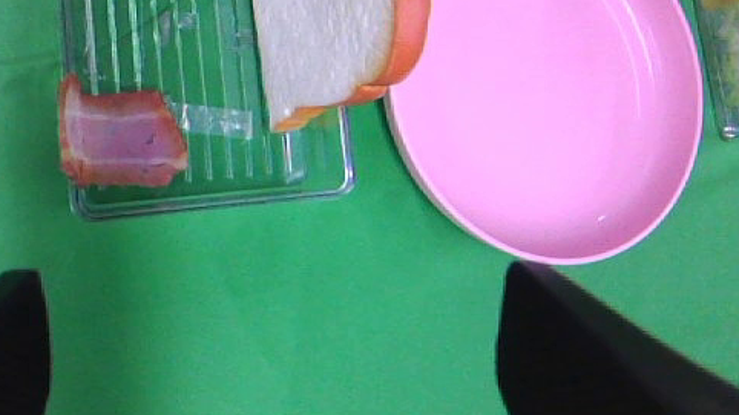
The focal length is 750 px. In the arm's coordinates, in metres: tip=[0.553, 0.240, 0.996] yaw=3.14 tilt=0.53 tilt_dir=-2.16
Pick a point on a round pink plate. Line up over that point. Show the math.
Round pink plate: pixel (545, 115)
Spot straight below the gripper: (98, 221)
Gap right in the image ≈ 0.264 m
Gap up in the image ≈ 0.060 m
Image right, in the arm's axes = (cos(yaw), sin(yaw)) = (cos(3.14), sin(3.14)) = (-1.000, 0.002)
Image up, in the arm's axes = (-sin(yaw), cos(yaw)) = (-0.002, -1.000)
Move = gap right · image right + gap up · image up = 0.264 · (-1.000, 0.002) + 0.060 · (-0.002, -1.000) = (-0.264, -0.059) m
Goal = tip + move = (0.553, 0.240) + (-0.264, -0.059) = (0.289, 0.181) m
Length of the move = √((-0.264)² + (-0.059)²) = 0.271 m
Lined up already (within 0.02 m)? 0.271 ≥ 0.02, so no
